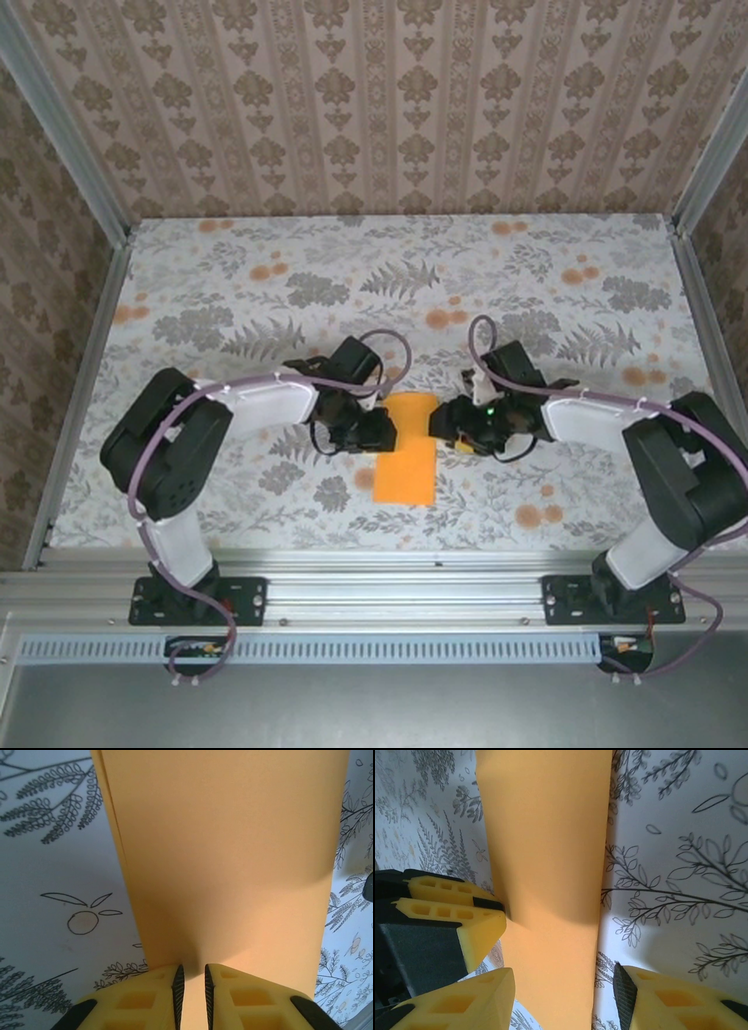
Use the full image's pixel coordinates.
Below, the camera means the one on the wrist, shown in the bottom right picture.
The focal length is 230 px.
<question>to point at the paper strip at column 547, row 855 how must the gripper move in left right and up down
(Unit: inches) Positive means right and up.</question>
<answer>-0.4, +1.5</answer>
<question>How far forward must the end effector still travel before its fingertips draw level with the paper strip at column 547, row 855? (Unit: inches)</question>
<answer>1.7</answer>
